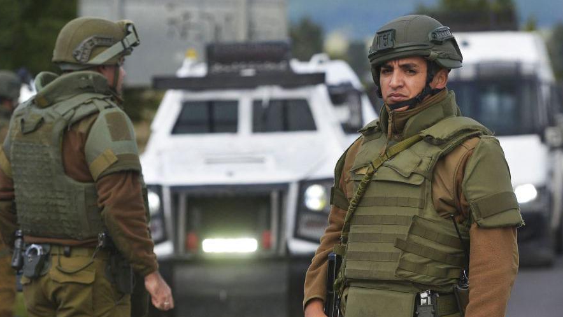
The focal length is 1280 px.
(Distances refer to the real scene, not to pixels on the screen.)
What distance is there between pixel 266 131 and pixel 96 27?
5.57 m

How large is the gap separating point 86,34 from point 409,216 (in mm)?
2008

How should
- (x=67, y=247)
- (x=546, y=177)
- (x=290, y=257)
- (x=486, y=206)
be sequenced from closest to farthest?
(x=486, y=206)
(x=67, y=247)
(x=290, y=257)
(x=546, y=177)

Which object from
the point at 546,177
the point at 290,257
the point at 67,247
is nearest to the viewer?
the point at 67,247

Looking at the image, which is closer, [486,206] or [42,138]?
[486,206]

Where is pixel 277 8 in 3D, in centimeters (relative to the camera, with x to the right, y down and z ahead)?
(-5, -215, 1837)

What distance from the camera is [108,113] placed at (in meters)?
5.21

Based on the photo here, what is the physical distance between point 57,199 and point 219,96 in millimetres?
6026

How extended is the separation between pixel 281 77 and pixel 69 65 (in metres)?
5.42

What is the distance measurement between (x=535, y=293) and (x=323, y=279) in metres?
9.13

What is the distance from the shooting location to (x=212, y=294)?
31.8 feet

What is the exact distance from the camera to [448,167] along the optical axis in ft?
13.0

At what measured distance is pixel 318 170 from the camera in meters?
9.98

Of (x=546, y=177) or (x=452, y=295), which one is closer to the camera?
(x=452, y=295)

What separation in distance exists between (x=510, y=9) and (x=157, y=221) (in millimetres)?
11969

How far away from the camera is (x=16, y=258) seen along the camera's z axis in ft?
17.8

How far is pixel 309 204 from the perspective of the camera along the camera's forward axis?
31.9ft

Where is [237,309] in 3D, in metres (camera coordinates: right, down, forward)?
(-0.34, 1.14, 9.69)

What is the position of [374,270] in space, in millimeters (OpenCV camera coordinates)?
(294, 352, 4035)

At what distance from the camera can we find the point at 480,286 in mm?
3824

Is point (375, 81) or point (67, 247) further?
point (67, 247)

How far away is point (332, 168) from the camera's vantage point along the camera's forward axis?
397 inches

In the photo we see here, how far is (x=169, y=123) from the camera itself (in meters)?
11.2
